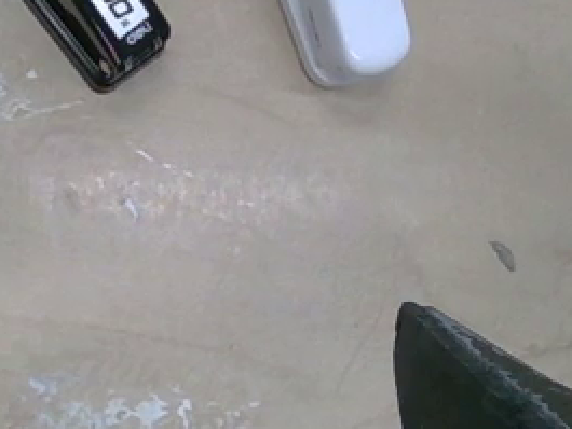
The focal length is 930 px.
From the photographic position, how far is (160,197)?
33.2 centimetres

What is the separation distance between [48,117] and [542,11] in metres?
0.204

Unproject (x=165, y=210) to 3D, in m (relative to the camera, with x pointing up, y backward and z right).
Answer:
(0.002, -0.332, -0.044)

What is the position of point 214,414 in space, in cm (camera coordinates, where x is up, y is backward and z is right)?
(-7.2, -33.5, -2.7)

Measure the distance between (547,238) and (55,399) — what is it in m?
0.201

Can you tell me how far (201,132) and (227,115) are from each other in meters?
0.012

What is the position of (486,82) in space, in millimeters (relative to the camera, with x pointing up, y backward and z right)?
(52, -376, 78)

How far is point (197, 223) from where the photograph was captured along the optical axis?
1.102 ft

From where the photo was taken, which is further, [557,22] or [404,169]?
[557,22]

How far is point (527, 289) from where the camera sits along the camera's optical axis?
377 millimetres

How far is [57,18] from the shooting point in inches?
12.30

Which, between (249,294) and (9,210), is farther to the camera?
(249,294)

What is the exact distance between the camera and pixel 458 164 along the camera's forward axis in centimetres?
37.0

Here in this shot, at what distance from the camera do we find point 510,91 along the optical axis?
0.379 metres

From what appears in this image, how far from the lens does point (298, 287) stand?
1.139ft

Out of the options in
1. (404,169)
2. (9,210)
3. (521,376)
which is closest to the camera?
(521,376)

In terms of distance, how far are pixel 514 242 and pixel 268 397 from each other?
0.116 metres

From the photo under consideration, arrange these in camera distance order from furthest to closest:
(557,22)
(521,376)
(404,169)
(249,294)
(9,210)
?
(557,22)
(404,169)
(249,294)
(9,210)
(521,376)

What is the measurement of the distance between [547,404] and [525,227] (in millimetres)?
283

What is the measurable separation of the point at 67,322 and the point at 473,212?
162mm

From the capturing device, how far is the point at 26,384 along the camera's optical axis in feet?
1.031

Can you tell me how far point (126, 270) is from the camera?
0.327 metres

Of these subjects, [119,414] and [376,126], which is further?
[376,126]
